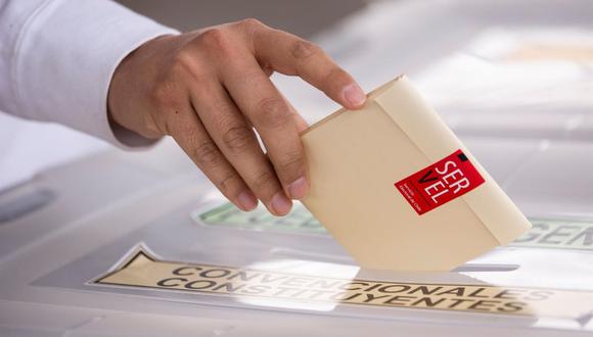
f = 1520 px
Report the depth value at the folded ballot paper.
~86.9 cm
How much distance separates the camera from the spot at pixel (275, 61)?
~89.8 cm
I want to know how far the spot at pixel (124, 103) is from the camera.
~99.1 cm
